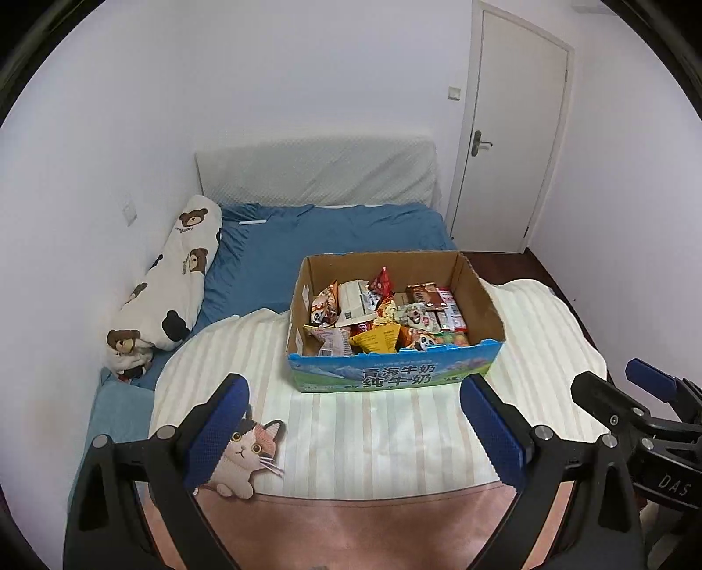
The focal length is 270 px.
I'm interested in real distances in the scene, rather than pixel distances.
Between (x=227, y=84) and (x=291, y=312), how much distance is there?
159.5cm

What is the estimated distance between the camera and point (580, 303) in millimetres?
1589

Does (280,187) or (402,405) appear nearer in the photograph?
(402,405)

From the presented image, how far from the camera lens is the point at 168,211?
114.7 centimetres

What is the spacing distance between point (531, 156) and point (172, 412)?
247.1cm

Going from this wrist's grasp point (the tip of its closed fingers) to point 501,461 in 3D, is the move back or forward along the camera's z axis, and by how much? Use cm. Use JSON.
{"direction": "back", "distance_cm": 6.0}

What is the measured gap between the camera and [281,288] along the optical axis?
113.7 cm

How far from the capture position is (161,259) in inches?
41.47

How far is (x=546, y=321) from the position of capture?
50.3cm

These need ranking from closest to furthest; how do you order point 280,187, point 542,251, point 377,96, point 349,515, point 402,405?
point 349,515
point 402,405
point 377,96
point 280,187
point 542,251

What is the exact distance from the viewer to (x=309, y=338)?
0.520m

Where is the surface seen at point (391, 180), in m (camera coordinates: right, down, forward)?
(0.241, -0.764, 1.621)

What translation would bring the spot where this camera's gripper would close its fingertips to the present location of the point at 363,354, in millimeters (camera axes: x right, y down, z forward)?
(13, 43, 235)

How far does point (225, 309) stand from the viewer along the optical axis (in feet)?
3.402

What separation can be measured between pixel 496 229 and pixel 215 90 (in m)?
2.377

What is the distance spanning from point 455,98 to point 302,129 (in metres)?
0.998

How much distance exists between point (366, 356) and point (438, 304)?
24.8 cm

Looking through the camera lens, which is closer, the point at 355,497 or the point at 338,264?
the point at 355,497

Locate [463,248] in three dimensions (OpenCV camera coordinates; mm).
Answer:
(949, -434, 2186)

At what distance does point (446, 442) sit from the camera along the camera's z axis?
14.54 inches

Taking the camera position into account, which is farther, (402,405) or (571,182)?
(571,182)

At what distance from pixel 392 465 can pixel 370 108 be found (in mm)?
1720

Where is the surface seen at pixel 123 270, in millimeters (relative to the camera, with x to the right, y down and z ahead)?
(-976, -118, 820)

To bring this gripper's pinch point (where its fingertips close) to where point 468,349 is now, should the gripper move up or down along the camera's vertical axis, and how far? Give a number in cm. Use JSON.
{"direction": "down", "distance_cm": 4.2}

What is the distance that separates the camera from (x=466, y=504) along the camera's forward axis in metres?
0.297

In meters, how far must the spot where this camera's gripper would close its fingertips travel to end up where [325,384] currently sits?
0.313

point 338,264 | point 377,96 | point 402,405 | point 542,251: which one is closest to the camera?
point 402,405
